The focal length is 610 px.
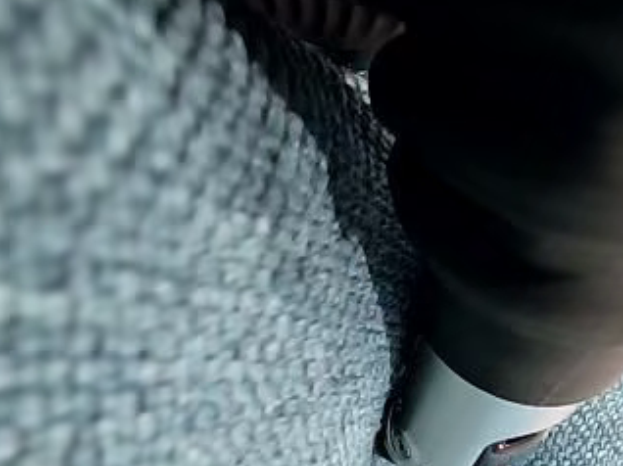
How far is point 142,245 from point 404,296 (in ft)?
0.113

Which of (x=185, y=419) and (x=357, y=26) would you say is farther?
(x=357, y=26)

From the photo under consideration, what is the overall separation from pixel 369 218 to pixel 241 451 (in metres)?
0.030

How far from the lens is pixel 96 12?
47 millimetres

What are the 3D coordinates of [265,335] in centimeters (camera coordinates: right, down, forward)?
(-0.5, 1.0, 6.1)

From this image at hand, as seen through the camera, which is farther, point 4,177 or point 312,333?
point 312,333

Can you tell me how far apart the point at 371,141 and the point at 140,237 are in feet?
0.107

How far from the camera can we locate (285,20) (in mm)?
68

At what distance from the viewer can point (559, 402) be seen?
0.071 metres

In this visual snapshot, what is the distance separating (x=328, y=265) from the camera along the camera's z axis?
0.218 feet

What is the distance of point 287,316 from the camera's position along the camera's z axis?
6.3cm

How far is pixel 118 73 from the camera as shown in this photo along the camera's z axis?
4.8 centimetres

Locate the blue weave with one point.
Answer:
(28, 439)

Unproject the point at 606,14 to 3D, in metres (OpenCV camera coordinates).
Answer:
(0.021, -0.015, 0.048)

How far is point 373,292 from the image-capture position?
71 mm

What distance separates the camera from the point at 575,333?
0.206ft

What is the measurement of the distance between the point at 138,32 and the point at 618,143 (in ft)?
0.123

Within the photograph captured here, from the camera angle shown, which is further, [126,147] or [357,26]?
[357,26]
